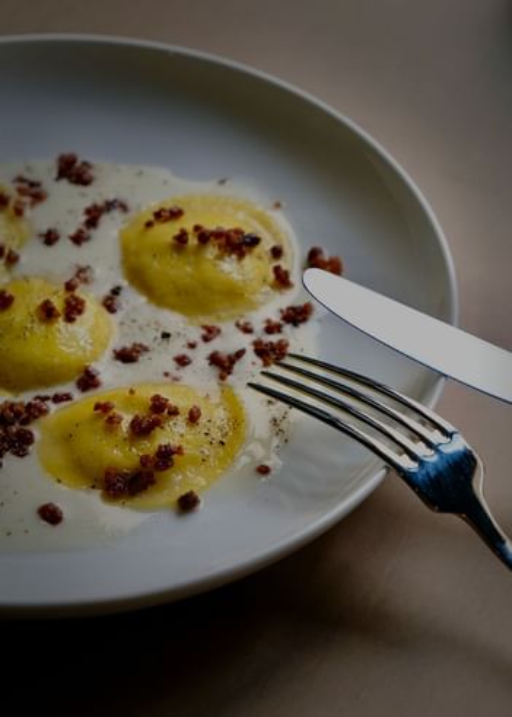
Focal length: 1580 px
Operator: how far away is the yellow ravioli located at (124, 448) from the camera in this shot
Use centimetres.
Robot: Roughly 48.0 centimetres.
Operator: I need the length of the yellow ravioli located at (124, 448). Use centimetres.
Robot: Roughly 6.3 centimetres.
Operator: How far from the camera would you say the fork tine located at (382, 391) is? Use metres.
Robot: Roughly 0.468 metres.
